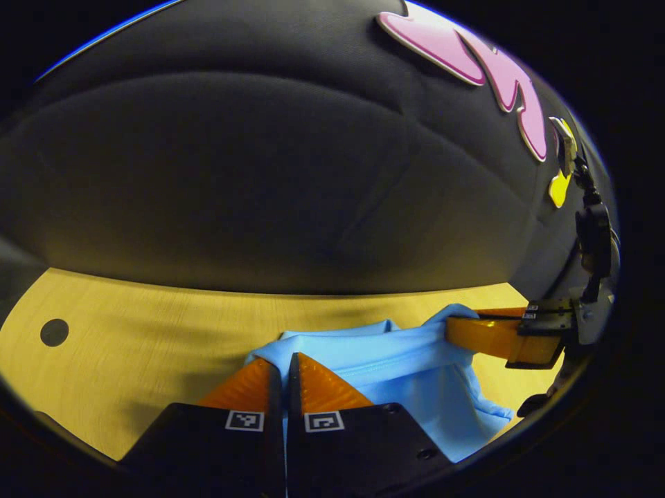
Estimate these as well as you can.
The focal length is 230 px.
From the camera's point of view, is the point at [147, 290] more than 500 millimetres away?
no
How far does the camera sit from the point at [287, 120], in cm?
11.2 centimetres
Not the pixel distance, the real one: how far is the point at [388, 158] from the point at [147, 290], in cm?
31.1 centimetres
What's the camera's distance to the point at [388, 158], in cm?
14.9 centimetres
